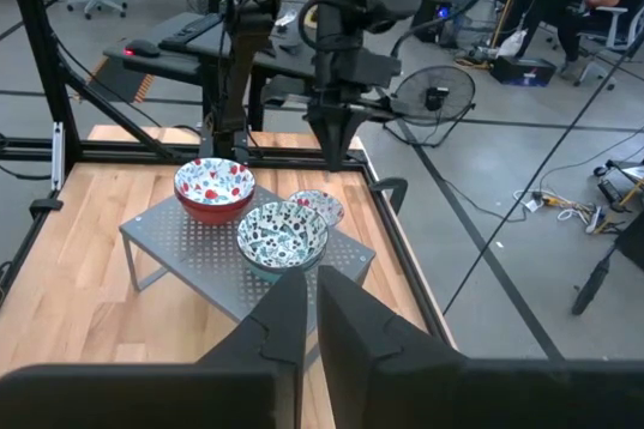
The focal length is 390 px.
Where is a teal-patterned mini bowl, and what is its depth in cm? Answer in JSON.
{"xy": [283, 229], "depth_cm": 50.3}
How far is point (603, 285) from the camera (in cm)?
195.9
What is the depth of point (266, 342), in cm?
6.4
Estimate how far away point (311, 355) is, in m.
0.592
